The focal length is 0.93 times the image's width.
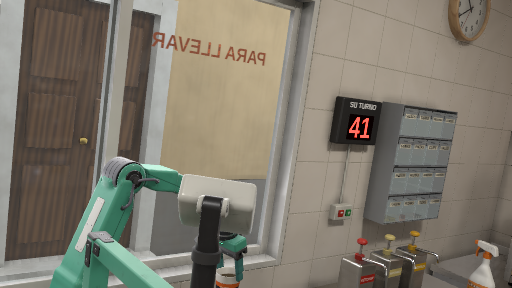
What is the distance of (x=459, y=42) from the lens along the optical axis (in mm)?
2291

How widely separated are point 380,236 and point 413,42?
0.87 m

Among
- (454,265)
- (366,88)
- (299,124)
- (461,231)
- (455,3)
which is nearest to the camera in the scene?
(299,124)

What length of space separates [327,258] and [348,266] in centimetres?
22.8

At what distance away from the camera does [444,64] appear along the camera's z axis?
2246mm

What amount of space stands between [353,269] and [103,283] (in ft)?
3.78

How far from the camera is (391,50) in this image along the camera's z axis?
1.99 m

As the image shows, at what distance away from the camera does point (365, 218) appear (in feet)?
6.85

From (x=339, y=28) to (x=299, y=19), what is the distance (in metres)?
0.16

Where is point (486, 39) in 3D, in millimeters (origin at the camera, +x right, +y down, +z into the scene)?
(1173, -532, 2439)

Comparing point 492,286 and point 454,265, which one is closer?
point 492,286

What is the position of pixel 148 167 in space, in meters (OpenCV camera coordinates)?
(-0.243, 0.053, 1.085)

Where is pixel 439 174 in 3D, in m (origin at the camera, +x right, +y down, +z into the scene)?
(0.836, 0.139, 2.182)

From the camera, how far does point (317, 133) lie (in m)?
1.81

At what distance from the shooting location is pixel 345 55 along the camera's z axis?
1.82 metres

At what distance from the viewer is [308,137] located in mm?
1781

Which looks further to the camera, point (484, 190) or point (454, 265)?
point (484, 190)

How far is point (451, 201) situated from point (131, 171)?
199.5 cm

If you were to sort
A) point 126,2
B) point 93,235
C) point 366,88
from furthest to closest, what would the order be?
point 366,88 > point 126,2 > point 93,235

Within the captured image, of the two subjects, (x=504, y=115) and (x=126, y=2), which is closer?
(x=126, y=2)

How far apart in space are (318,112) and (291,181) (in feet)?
0.91

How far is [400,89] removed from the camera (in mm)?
2073

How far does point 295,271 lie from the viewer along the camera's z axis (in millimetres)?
1871
